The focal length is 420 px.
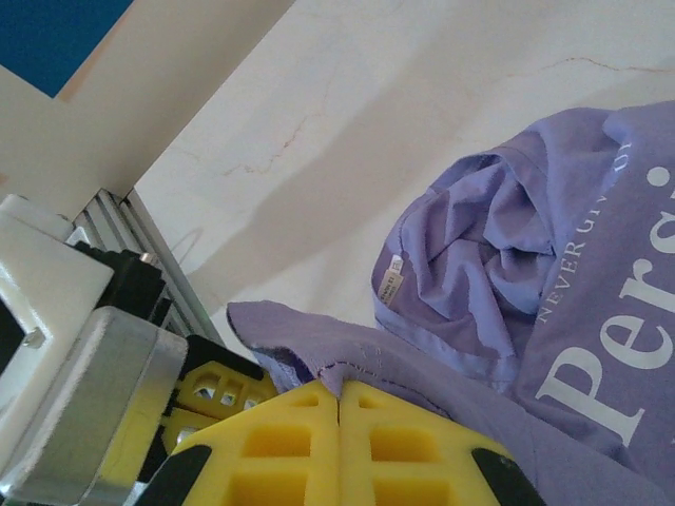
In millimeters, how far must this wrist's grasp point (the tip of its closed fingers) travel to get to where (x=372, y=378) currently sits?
9

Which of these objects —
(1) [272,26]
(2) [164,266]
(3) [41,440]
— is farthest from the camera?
(1) [272,26]

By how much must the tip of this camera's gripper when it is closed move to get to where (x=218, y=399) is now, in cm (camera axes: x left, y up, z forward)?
(4.9, -2.6, 7.5)

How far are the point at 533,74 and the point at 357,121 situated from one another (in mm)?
173

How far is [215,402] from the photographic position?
167mm

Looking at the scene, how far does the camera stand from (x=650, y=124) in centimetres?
23.0

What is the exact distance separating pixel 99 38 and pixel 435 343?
0.570m

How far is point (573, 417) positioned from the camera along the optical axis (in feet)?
0.710

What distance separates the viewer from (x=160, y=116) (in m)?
0.645

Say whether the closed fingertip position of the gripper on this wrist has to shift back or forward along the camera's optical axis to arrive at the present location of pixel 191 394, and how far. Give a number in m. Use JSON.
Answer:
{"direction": "forward", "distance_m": 0.068}

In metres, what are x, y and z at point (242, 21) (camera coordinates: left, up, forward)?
(0.146, 0.361, 0.641)

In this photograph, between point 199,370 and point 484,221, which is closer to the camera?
point 199,370

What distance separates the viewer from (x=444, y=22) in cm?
43.8

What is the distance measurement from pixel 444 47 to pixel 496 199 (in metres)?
0.215

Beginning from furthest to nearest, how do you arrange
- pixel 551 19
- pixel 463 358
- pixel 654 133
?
1. pixel 551 19
2. pixel 463 358
3. pixel 654 133

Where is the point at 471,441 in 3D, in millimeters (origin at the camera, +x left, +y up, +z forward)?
(-22, -30, 66)

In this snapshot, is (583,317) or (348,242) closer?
(583,317)

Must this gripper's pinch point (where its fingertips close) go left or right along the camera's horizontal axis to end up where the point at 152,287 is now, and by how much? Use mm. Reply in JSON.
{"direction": "left", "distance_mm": 49}

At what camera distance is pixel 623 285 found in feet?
0.738

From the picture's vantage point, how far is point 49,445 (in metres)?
0.082

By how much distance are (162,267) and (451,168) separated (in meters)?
0.364

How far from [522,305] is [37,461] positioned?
0.869ft

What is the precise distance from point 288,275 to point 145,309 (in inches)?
12.01

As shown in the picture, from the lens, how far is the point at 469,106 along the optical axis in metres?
0.383

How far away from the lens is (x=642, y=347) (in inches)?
8.56

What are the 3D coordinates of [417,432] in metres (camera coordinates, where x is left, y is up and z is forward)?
(-0.014, -0.031, 0.071)

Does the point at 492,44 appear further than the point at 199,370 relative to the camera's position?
Yes
